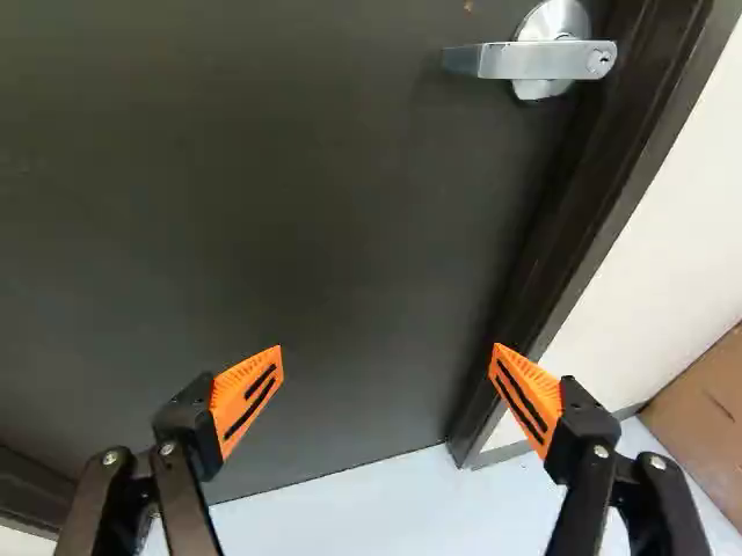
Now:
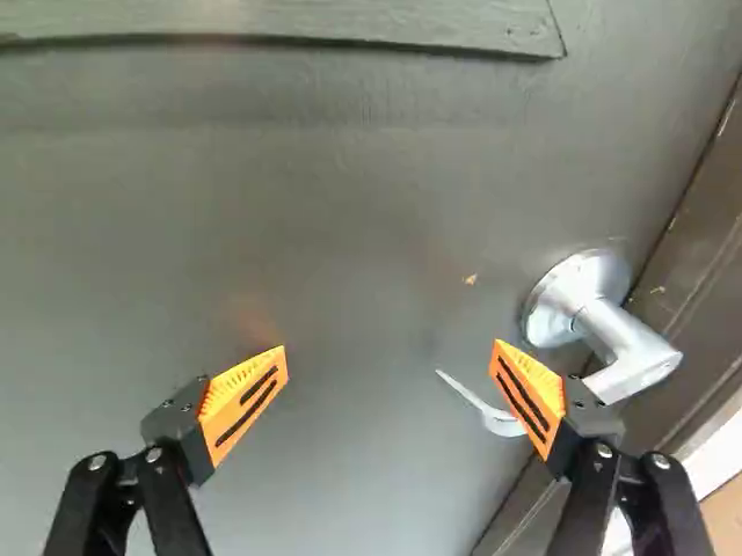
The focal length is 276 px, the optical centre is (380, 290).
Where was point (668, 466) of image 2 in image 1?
on the gripper
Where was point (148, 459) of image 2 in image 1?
on the gripper
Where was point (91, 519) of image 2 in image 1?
on the gripper
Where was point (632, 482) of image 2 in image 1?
on the gripper
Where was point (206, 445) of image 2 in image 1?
on the gripper
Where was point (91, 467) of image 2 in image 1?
on the gripper
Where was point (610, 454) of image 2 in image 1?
on the gripper
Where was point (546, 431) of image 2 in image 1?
on the gripper
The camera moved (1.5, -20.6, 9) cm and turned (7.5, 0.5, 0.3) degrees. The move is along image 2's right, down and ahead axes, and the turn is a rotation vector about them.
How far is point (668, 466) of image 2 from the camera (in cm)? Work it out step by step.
Match in image 1: it moves with the camera, so can't triangulate
Depth ≈ 9.4 cm
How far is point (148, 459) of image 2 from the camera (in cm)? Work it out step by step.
Match in image 1: it moves with the camera, so can't triangulate
Depth ≈ 9.9 cm
